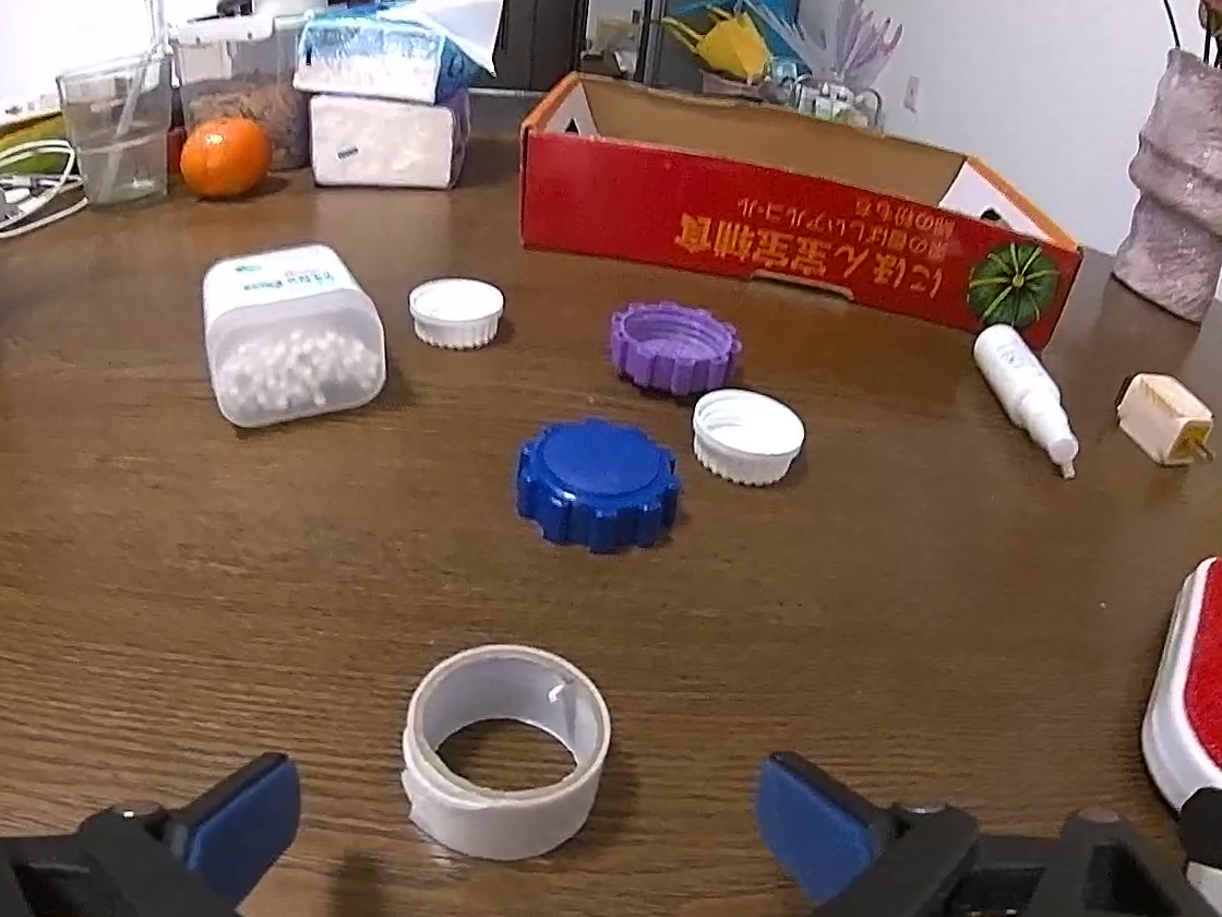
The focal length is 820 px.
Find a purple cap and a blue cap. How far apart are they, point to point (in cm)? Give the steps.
Purple cap: pixel (673, 346), depth ≈ 32.8 cm
Blue cap: pixel (597, 483), depth ≈ 25.3 cm
Offset across the image ≈ 7.6 cm
Depth offset = 32.8 − 25.3 = 7.5 cm
Distance = √(offset across the image² + depth offset²) = √(7.6² + 7.5²) = 10.7 cm
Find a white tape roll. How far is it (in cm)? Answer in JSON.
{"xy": [506, 750], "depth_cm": 19.9}
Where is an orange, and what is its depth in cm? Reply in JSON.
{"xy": [223, 155], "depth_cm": 47.1}
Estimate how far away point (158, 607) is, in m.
0.227
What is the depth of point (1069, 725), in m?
0.213
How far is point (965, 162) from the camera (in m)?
0.531
